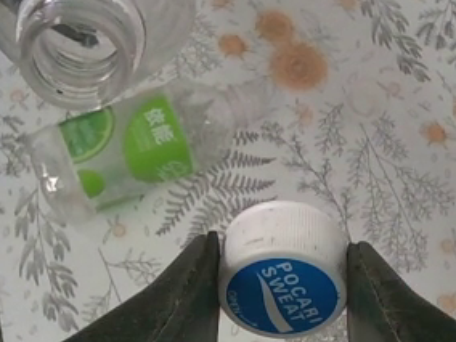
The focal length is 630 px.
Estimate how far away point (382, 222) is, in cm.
45.9
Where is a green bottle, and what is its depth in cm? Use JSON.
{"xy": [116, 153], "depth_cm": 40.5}
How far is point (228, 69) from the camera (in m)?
0.50
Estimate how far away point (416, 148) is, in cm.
48.4
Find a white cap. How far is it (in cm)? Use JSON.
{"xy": [286, 288], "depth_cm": 13.7}
